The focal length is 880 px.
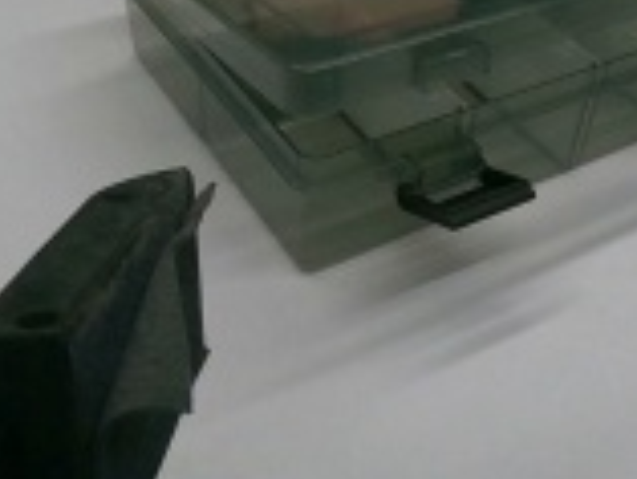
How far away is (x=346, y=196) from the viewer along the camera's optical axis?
226mm

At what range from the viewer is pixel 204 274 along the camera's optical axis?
9.54 inches

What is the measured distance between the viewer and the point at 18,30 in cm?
32.6

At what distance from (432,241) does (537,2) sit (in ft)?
0.241

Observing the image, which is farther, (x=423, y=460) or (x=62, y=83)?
(x=62, y=83)

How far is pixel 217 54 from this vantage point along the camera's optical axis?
0.234 meters

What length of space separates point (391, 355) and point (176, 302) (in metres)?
0.137

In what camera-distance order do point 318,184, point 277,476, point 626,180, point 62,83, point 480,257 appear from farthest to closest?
point 62,83 > point 626,180 > point 480,257 > point 318,184 > point 277,476

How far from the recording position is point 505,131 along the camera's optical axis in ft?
0.796

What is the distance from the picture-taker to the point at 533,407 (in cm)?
21.2

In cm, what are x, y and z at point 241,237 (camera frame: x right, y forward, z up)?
(-2.1, 25.3, 0.1)

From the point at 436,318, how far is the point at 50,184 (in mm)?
120

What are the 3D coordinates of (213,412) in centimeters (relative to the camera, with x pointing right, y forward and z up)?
(-2.4, 21.0, -4.0)

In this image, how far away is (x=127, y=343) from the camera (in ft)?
0.260

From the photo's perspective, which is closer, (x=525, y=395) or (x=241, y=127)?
(x=525, y=395)

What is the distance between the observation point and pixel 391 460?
0.201m

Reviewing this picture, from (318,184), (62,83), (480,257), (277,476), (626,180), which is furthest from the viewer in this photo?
(62,83)

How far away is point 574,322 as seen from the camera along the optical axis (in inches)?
9.11

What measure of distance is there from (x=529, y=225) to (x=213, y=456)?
0.381 ft

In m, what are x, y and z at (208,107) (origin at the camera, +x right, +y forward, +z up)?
(-0.032, 0.264, 0.039)

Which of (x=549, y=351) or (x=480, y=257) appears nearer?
(x=549, y=351)

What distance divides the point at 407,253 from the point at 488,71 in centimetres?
5.7

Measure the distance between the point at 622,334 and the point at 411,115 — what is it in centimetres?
8.0
